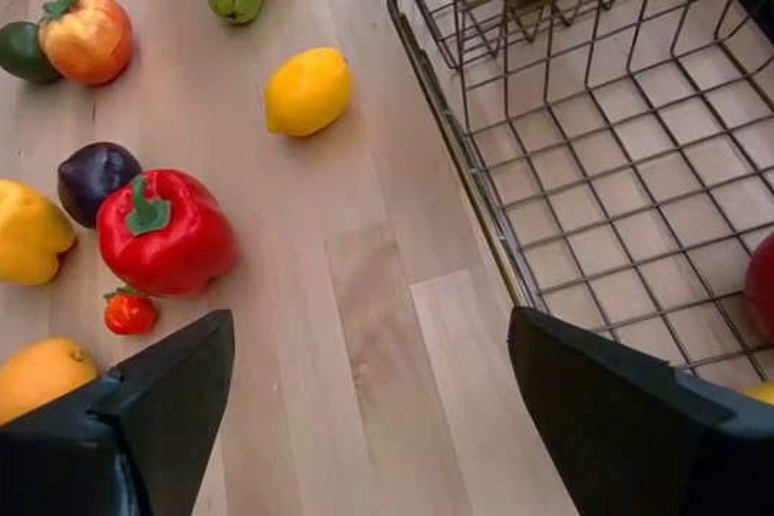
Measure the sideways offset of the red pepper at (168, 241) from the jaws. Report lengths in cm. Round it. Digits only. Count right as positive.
-10
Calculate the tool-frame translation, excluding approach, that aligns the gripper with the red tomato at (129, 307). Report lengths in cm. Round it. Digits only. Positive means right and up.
(-14, -9)
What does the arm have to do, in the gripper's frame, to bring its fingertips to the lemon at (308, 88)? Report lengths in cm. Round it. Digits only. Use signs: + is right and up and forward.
(-2, 5, 24)
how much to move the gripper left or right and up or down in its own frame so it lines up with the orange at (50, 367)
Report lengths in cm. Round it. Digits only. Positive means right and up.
(-19, -12)
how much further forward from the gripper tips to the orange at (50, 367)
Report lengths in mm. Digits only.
161
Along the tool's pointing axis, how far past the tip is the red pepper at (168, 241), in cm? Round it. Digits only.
16
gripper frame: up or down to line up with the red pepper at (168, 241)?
down
